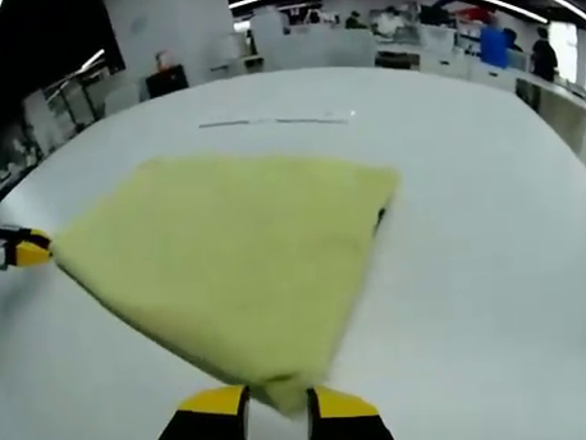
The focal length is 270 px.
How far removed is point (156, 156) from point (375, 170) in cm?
35.0

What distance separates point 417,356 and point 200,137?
1.455 ft

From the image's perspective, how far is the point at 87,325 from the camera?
157 mm

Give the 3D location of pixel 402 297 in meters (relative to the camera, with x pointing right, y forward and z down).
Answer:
(0.065, 0.146, 0.043)

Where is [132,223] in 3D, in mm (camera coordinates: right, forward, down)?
(-168, 251, -2)

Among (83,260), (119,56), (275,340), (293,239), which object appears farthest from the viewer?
(119,56)

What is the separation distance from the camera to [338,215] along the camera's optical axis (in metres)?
0.20

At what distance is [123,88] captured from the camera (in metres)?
1.38

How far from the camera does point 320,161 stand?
27.2cm

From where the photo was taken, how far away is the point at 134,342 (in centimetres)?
14.4

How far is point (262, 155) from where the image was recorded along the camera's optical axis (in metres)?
0.32

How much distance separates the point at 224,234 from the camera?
207 millimetres

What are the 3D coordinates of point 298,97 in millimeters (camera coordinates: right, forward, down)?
(16, 536, -261)

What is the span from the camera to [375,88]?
21.53 inches

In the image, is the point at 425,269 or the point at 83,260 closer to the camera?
the point at 425,269

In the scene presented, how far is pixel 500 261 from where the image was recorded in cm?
15.2

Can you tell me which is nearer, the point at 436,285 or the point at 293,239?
the point at 436,285

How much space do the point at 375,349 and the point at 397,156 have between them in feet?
0.72

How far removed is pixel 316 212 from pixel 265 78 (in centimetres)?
81.9

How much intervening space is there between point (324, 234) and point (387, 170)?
0.369 feet

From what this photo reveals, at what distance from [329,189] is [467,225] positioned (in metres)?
0.12

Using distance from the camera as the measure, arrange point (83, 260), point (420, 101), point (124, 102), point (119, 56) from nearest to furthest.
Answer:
point (83, 260) → point (420, 101) → point (124, 102) → point (119, 56)

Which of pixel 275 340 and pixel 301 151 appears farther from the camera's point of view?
pixel 301 151
